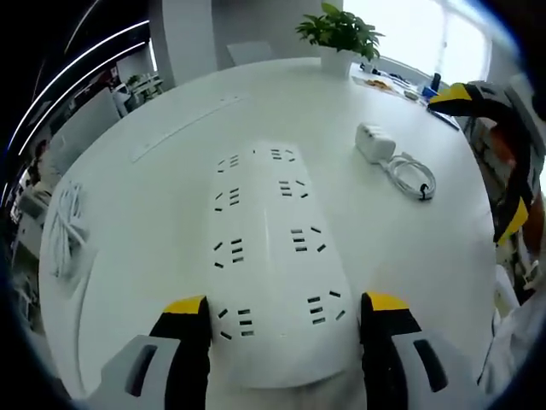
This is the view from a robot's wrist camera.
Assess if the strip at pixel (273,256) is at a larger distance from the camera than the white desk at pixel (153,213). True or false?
False.
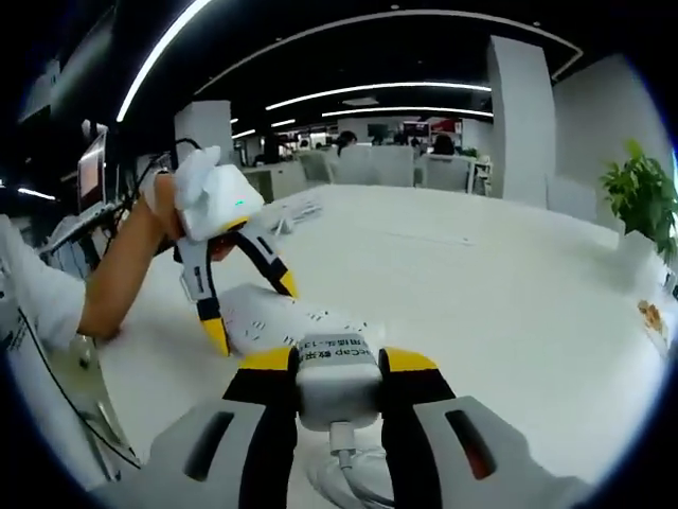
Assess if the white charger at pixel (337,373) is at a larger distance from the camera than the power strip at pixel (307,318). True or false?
False.
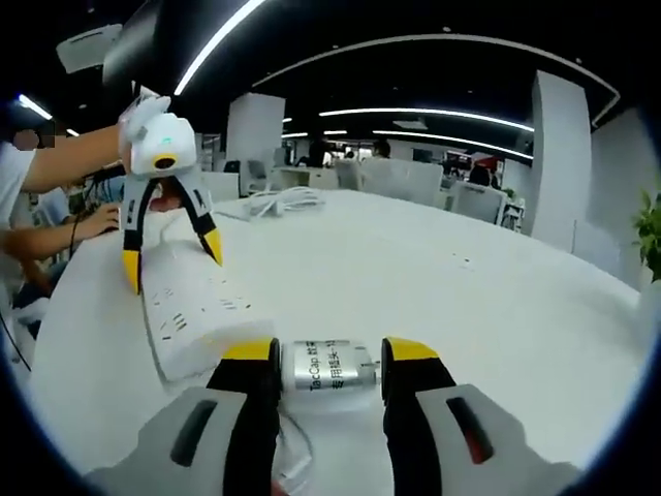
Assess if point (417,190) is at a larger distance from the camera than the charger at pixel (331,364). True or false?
True.
